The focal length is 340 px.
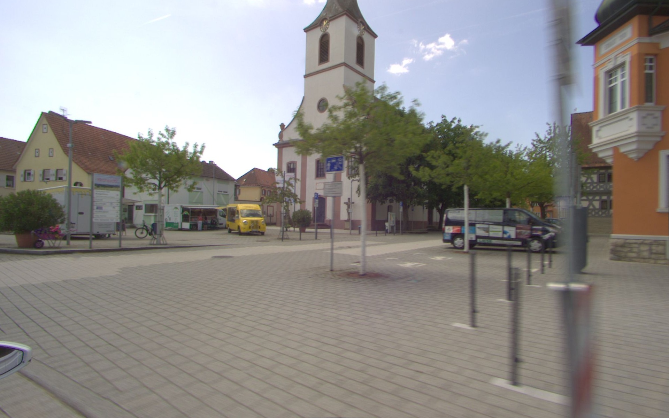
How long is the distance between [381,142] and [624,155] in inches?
407

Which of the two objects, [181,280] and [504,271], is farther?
[504,271]

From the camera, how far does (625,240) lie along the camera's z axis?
12.2 m

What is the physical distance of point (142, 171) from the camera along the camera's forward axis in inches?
594

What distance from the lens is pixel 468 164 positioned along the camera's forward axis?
16.1 meters

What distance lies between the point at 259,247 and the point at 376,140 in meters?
10.6

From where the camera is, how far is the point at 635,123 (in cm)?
1164

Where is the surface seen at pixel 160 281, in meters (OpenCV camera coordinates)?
(-4.02, 1.47, 7.86)

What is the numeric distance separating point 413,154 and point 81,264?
9932mm

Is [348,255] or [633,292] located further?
[348,255]

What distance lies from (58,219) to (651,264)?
21.3m

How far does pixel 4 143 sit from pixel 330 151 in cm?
6200

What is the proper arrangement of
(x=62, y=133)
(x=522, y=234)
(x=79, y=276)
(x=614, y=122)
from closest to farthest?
(x=79, y=276), (x=614, y=122), (x=522, y=234), (x=62, y=133)

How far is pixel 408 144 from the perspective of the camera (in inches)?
307

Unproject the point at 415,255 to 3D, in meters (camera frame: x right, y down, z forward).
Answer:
(3.46, 1.66, 14.79)

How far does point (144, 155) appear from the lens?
14.6m

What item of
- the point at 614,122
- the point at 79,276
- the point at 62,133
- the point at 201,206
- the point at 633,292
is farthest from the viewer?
the point at 62,133

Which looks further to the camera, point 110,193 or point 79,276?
point 110,193

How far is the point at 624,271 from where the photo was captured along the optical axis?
32.8 ft

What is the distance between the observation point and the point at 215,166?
151 ft

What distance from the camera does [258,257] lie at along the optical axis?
12703 mm

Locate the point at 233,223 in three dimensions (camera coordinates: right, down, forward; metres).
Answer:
(-8.51, 0.69, 28.81)

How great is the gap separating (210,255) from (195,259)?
3.63ft
